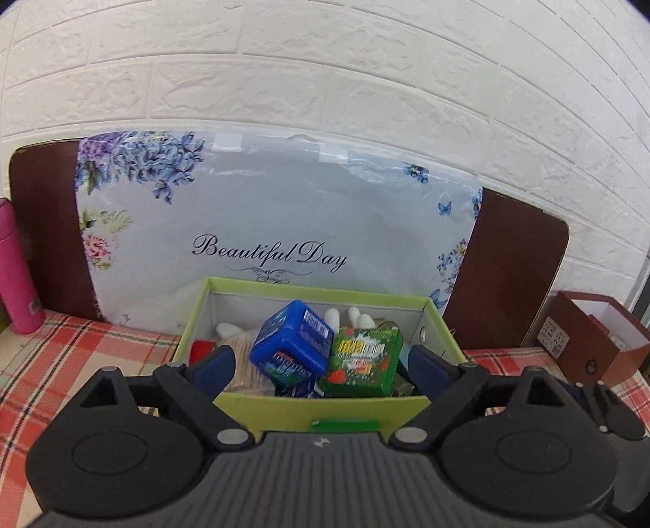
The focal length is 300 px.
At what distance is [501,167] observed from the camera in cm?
32.6

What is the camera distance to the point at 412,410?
23.5 cm

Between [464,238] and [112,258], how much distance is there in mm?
439

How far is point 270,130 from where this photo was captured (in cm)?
28.6

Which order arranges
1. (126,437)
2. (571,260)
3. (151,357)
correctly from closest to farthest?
(126,437), (151,357), (571,260)

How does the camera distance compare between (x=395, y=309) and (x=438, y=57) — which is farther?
(x=395, y=309)

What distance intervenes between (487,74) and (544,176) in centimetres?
17.3

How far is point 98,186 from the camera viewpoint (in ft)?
0.865

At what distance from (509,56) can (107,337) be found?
0.644 metres

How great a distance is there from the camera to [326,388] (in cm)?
25.1

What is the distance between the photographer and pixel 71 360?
0.274 metres

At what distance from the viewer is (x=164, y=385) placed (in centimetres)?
8.0

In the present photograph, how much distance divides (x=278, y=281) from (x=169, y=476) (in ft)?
1.008

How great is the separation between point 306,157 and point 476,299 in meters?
0.304

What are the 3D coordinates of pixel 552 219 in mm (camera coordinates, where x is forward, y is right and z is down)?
(345, 344, -83)

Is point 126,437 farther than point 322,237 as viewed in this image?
No

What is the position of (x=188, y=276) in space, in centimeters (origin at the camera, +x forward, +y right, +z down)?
(33.3, -15.6, 0.2)

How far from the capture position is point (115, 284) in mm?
327

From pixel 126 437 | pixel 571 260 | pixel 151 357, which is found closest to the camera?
pixel 126 437

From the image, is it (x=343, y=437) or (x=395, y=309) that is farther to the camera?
(x=395, y=309)

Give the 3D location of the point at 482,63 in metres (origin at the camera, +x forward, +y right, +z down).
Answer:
(0.257, 0.195, -0.256)

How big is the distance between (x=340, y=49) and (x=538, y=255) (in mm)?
390

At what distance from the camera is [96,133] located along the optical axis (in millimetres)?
255
